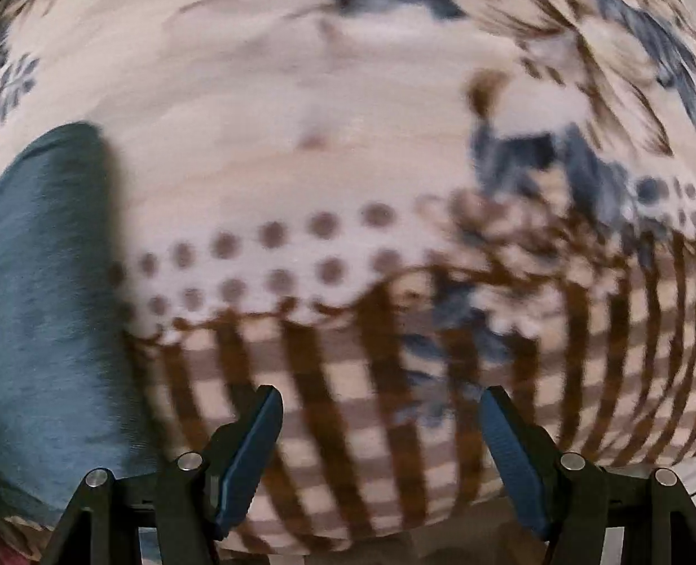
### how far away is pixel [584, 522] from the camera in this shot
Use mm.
44 millimetres from the camera.

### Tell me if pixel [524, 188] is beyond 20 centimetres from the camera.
No.

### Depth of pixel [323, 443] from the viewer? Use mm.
Looks like 132 millimetres.

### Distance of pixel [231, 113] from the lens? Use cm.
Its depth is about 11.9 centimetres.

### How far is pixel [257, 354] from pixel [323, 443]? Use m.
Estimated: 0.046 metres.

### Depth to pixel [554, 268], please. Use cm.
I'd estimate 12.7 centimetres.

